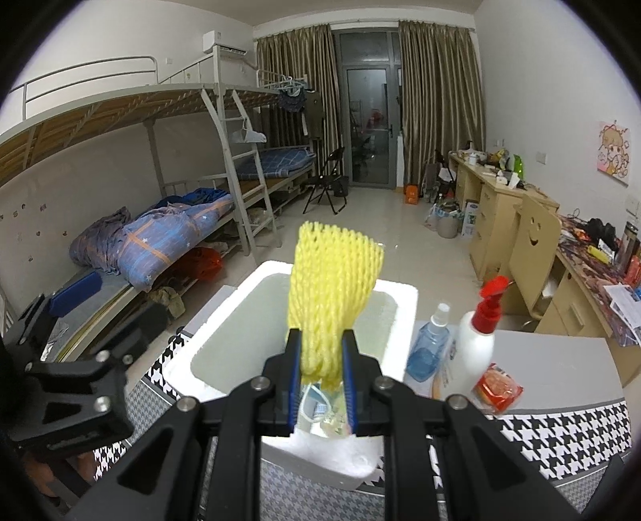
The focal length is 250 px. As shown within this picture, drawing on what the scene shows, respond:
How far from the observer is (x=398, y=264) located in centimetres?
188.6

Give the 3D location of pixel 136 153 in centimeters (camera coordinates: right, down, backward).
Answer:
(-173.1, -111.9, -161.0)

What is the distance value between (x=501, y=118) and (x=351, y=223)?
2.279 m

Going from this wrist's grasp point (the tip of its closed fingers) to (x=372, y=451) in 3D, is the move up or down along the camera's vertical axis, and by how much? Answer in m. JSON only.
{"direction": "down", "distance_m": 0.064}

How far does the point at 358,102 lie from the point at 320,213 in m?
1.904

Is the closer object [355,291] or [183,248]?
[355,291]

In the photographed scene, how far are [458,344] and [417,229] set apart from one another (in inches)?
94.14

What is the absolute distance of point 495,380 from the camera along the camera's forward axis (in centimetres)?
25.6

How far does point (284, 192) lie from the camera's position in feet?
10.006

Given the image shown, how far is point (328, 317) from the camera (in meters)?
0.115

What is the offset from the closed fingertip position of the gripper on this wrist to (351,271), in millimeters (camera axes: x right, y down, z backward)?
(16, -37, -11)

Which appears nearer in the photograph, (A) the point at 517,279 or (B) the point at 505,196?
(A) the point at 517,279

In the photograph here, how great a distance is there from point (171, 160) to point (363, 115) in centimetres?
269.3

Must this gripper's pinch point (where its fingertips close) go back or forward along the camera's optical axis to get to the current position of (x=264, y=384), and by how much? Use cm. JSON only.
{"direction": "back", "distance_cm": 5.3}

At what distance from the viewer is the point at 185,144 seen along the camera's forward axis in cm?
215.0

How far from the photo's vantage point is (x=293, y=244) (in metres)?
2.254

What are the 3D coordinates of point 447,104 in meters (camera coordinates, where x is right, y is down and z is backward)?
(1.733, -2.303, -2.433)

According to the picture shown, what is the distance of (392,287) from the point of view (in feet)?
0.755

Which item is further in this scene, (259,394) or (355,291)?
(355,291)

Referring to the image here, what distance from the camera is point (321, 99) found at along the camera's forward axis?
288.5cm

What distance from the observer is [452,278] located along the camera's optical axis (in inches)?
66.59

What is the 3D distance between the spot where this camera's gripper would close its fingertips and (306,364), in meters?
0.027

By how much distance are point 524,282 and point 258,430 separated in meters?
1.221

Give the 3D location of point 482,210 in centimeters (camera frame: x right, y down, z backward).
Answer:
(123.4, -47.7, -153.9)

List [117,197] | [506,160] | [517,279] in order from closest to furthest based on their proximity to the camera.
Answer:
[517,279]
[117,197]
[506,160]

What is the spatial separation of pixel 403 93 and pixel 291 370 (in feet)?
12.179

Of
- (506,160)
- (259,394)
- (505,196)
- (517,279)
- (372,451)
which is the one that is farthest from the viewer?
(506,160)
